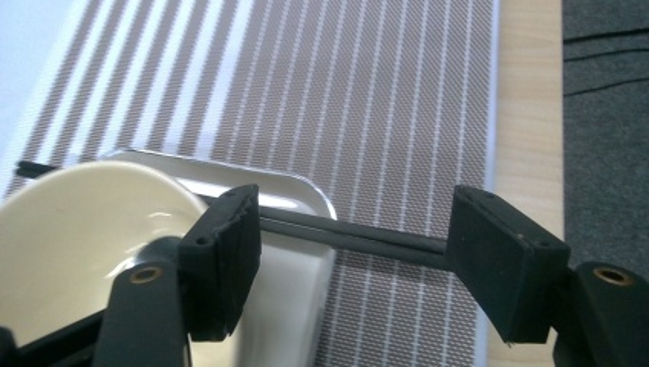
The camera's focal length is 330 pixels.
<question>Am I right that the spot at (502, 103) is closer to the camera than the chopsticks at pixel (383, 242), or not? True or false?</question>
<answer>False.</answer>
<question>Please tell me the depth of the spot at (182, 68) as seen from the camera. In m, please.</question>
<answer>0.22 meters.</answer>
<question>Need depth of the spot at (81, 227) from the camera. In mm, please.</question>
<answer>147 millimeters.</answer>
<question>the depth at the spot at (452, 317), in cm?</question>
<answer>16 centimeters.</answer>
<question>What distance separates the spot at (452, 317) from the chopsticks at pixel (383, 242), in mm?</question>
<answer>52 millimeters.</answer>
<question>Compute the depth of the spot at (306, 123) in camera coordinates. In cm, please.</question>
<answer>19 centimeters.</answer>
